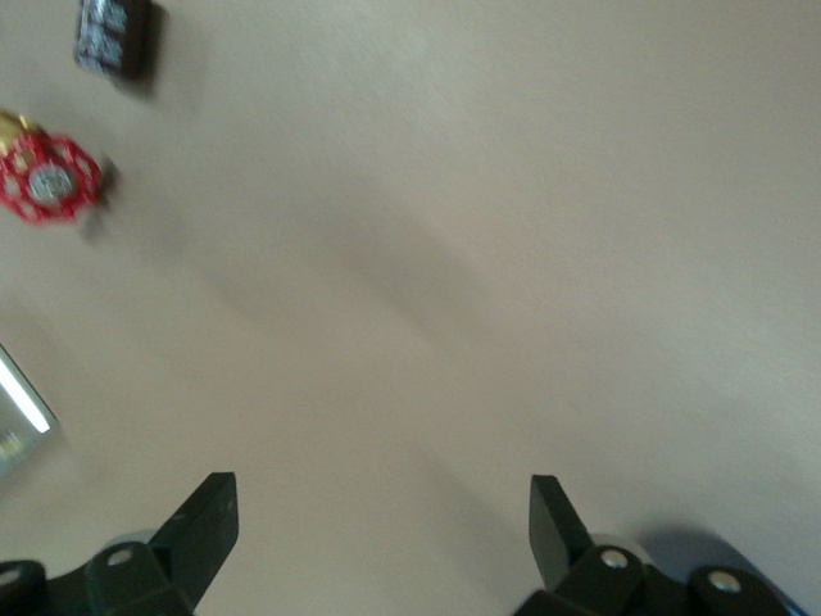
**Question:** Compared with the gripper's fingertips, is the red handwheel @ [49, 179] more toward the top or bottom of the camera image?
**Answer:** top

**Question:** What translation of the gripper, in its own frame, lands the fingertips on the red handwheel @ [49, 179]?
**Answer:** left 19.0 centimetres, up 12.6 centimetres and forward 11.6 centimetres

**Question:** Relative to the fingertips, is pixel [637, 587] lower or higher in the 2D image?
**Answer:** lower

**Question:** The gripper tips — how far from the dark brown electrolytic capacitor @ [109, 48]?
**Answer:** 26.6 centimetres

